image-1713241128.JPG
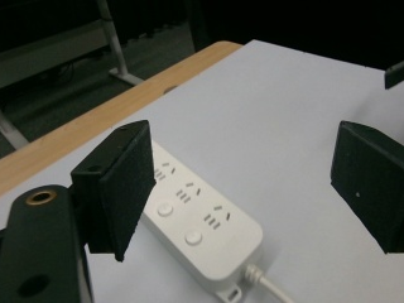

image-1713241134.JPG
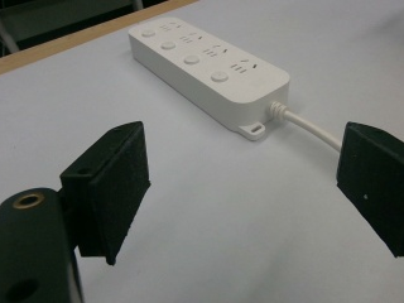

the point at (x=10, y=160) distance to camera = 24 cm
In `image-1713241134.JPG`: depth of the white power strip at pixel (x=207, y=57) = 27 cm
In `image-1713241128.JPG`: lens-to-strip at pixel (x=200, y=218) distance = 26 cm
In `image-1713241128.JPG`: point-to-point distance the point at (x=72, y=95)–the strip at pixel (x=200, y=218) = 170 cm
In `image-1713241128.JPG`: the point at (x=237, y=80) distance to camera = 50 cm
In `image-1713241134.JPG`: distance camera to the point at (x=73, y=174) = 7 cm
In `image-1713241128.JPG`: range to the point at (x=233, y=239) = 24 cm
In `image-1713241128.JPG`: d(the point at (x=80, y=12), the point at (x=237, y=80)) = 140 cm
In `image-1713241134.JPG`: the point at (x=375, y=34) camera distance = 35 cm
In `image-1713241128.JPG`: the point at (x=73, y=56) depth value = 149 cm
